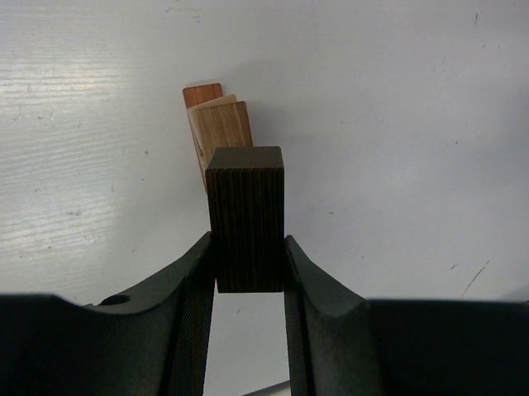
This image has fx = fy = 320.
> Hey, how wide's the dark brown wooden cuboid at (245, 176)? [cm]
Approximately 3.0 cm.
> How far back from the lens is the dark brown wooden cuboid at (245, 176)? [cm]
Approximately 12.3 cm.
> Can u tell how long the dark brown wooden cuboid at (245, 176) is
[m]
Approximately 0.064 m.
